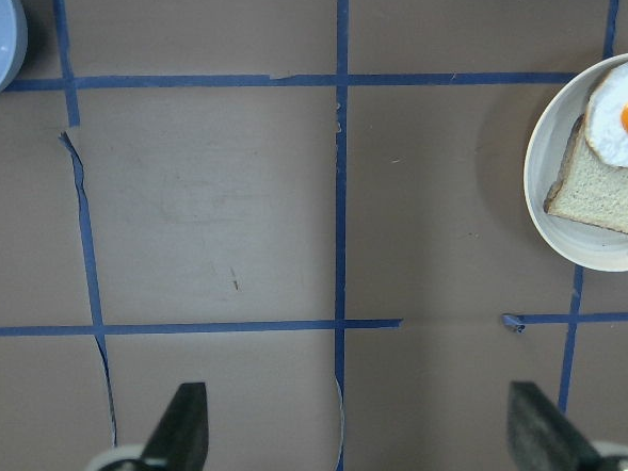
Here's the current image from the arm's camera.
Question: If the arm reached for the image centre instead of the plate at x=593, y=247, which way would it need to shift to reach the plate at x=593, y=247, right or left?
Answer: Right.

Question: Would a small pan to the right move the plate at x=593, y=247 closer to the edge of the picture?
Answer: No.

